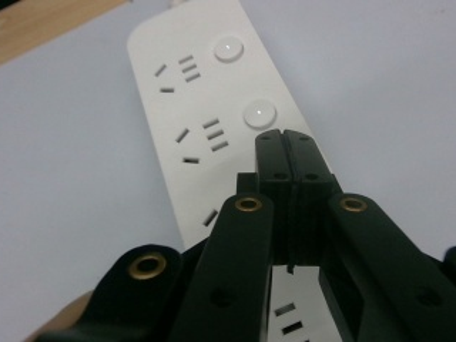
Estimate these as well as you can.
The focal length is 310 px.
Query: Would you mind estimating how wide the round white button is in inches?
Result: 0.6 inches.
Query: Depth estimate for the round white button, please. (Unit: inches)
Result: 5.7 inches.
